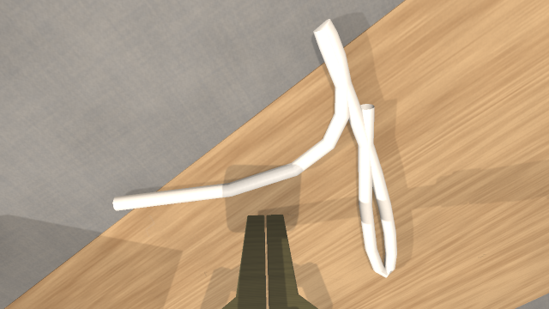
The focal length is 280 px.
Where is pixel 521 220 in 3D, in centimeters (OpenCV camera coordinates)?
(12.1, 3.2, 13.8)

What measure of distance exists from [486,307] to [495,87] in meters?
0.146

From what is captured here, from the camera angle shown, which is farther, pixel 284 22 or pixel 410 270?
pixel 410 270

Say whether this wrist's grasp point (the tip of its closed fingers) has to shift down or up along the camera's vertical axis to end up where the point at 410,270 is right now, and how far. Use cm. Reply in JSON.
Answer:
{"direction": "down", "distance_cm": 3.2}

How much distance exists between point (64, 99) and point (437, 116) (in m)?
0.129

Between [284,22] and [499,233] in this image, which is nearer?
[284,22]

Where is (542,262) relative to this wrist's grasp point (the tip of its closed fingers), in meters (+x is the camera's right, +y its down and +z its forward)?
(0.152, 0.030, 0.038)

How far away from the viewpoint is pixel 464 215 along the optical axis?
0.133 meters

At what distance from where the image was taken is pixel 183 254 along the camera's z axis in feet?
0.413

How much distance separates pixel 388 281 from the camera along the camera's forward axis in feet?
0.494

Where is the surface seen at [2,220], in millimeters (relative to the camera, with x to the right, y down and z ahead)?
(-105, 25, 109)

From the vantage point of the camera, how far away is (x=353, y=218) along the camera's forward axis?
0.126 m

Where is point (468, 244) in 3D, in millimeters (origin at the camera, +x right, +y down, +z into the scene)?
(98, 45, 143)

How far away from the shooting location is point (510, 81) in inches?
4.01

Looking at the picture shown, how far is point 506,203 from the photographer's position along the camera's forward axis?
0.432 ft

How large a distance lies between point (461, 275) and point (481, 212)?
46 mm

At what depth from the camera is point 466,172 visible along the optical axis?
12.0 cm

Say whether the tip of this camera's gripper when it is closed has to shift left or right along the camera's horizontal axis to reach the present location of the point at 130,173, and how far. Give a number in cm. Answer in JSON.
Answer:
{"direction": "left", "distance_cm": 5.0}

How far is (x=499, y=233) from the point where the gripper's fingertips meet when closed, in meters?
0.119

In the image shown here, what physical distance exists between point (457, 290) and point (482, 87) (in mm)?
121

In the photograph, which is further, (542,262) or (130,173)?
(542,262)

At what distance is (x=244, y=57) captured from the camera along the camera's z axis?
0.293ft

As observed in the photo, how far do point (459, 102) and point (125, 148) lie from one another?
122 mm

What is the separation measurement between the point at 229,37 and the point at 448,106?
8.2cm

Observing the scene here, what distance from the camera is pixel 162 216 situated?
115 millimetres
